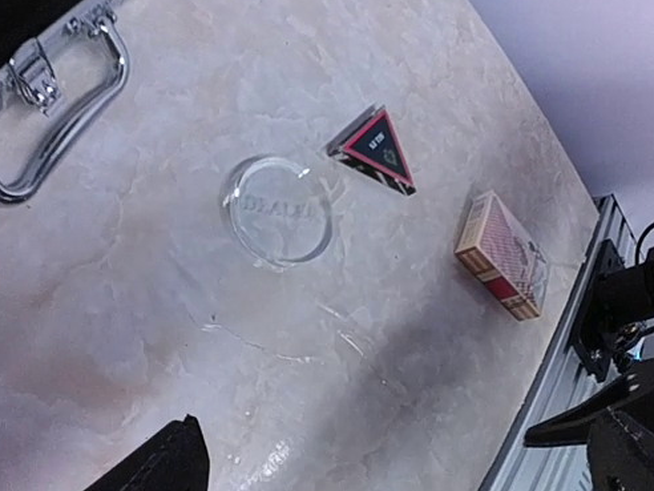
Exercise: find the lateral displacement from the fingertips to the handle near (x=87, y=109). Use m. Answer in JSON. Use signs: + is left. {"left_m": 0.145}
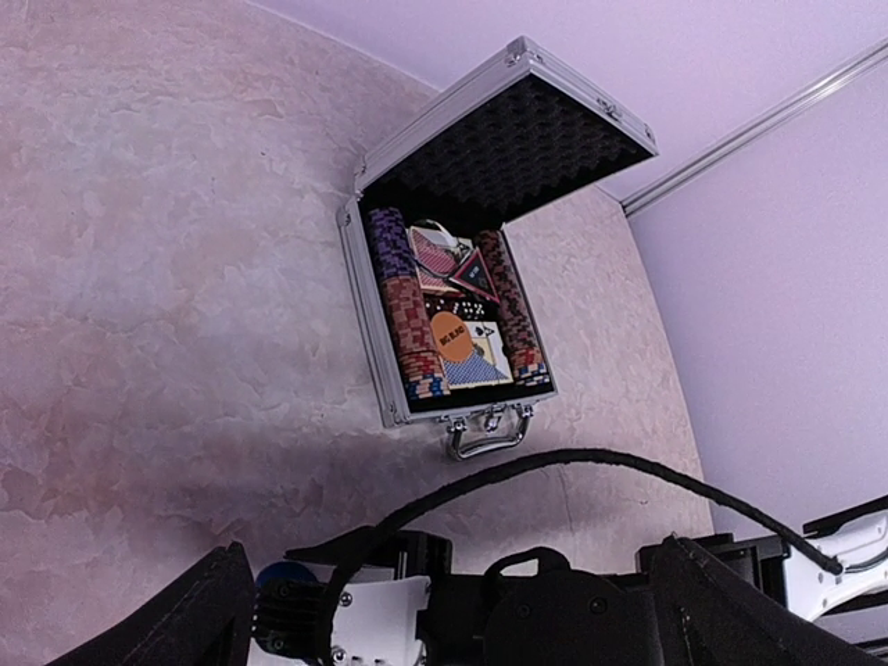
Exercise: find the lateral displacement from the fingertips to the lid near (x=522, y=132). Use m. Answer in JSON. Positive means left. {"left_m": -0.060}
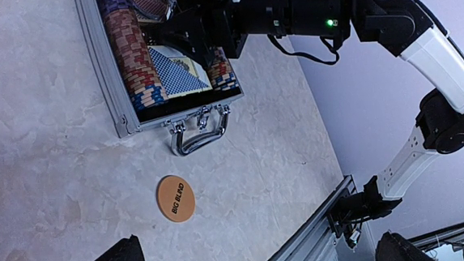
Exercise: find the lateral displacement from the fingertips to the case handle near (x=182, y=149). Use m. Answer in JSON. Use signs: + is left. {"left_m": 0.081}
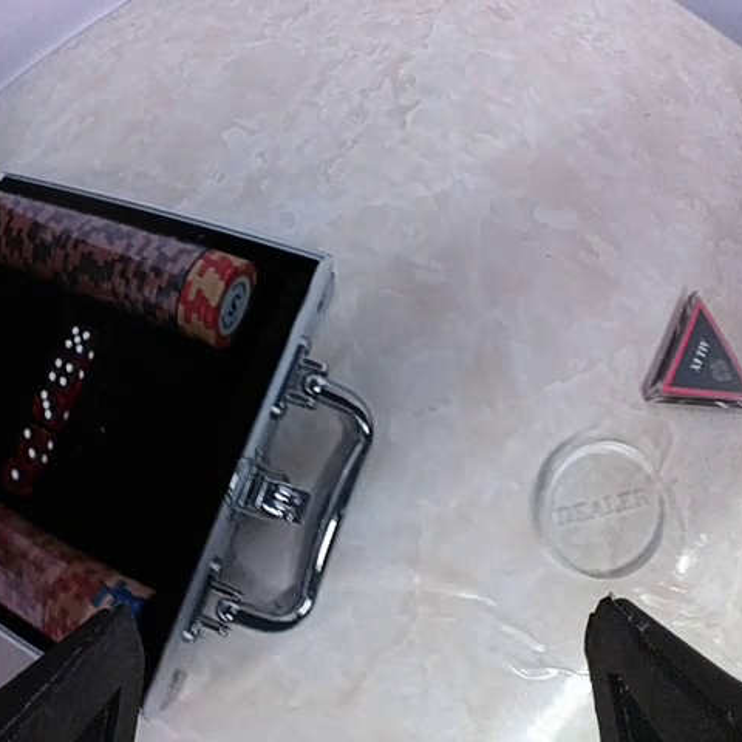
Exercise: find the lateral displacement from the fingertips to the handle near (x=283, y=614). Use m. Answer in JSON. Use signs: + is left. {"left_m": 0.029}
